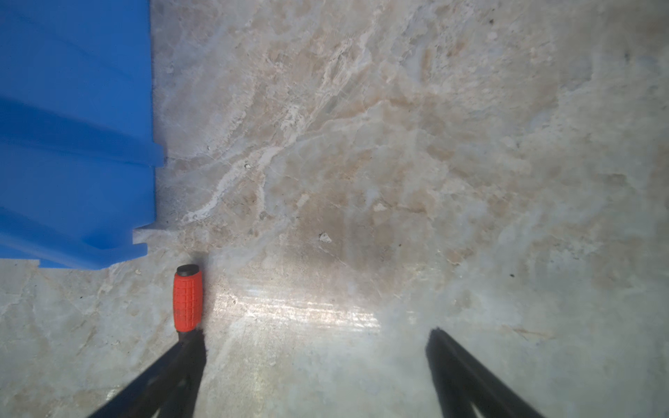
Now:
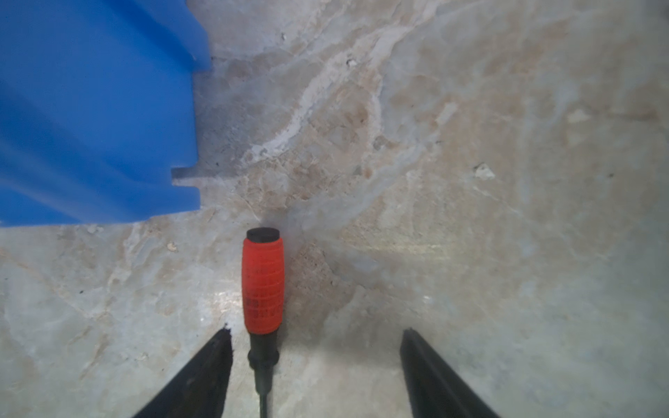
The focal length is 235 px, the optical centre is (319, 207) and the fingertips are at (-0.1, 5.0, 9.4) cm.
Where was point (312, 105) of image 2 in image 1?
[224, 190]
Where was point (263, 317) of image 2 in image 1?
[185, 322]
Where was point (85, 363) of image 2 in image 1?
[80, 345]
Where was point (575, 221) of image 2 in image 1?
[380, 272]
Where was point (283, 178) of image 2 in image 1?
[206, 233]
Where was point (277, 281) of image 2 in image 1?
[195, 299]
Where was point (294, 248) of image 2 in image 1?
[212, 278]
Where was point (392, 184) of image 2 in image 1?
[271, 241]
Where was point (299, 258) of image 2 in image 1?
[214, 285]
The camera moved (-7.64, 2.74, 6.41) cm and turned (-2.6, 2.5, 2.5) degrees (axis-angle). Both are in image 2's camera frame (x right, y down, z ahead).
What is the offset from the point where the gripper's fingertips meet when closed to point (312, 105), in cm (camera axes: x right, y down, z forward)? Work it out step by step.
In image 1: (224, 190)
Lens distortion: small
With the camera's turn undone = (224, 190) rotated by (2.6, -2.5, -2.5) degrees = (211, 183)
Shift in x = 211 − 312 = -101 px
Pixels from centre = 211 − 319 = -108 px
Depth = (focal length × move right − pixels from centre × move ahead) / shift = (235 × (-7.64) − (-108) × 6.41) / (-101) = (-1795.4 − (-692.28)) / (-101) = -1103.12 / (-101) = 10.9 cm
Right of the camera ≈ -0.3 cm
Down from the camera ≈ -4.5 cm
Offset = (right, down, depth) − fingertips = (-0.3, -4.5, 10.9) − (-0.1, 5.0, 9.4) = (-0.2, -9.5, 1.5) cm
Between the fingers? no
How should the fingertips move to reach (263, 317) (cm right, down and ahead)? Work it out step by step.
In image 1: (185, 322)
Lens distortion: small
With the camera's turn undone = (185, 322) rotated by (2.6, -2.5, -2.5) degrees = (179, 318)
Shift in x = 179 − 263 = -84 px
Pixels from centre = 179 − 319 = -140 px
Depth = (focal length × move right − pixels from centre × move ahead) / shift = (235 × (-7.64) − (-140) × 6.41) / (-84) = (-1795.4 − (-897.4)) / (-84) = -898 / (-84) = 10.7 cm
Right of the camera ≈ -2.5 cm
Down from the camera ≈ 4.7 cm
Offset = (right, down, depth) − fingertips = (-2.5, 4.7, 10.7) − (-0.1, 5.0, 9.4) = (-2.4, -0.3, 1.3) cm
Between the fingers? maybe
